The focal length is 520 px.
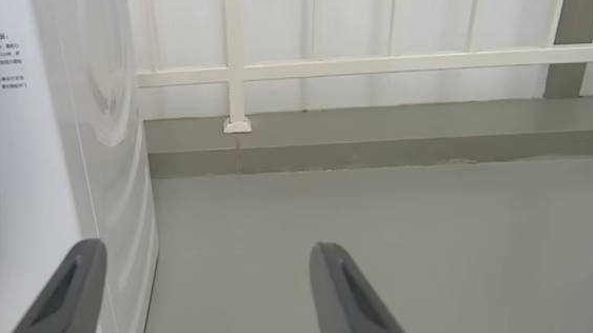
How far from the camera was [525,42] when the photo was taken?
1315 millimetres

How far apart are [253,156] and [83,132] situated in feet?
2.438

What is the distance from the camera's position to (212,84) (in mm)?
1244

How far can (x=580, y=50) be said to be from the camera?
1296 millimetres

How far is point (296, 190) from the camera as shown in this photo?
1.167 meters

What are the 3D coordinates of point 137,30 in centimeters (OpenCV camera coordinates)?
(-35.9, -31.1, 113.5)

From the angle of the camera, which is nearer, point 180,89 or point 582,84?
point 180,89

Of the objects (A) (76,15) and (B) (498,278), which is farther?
(B) (498,278)

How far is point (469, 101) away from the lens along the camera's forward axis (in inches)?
56.81

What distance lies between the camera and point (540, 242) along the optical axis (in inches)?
39.12

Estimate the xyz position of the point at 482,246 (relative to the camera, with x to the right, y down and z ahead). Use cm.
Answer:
(31.7, 14.0, 97.7)

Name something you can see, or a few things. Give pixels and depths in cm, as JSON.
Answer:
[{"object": "white railing", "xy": [413, 57], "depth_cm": 126.4}]

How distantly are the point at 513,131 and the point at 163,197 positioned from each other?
0.806 meters

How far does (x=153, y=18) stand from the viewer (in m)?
1.124

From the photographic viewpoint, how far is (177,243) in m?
0.952

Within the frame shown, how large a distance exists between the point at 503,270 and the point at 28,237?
2.461 ft

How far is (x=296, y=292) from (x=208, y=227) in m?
0.259
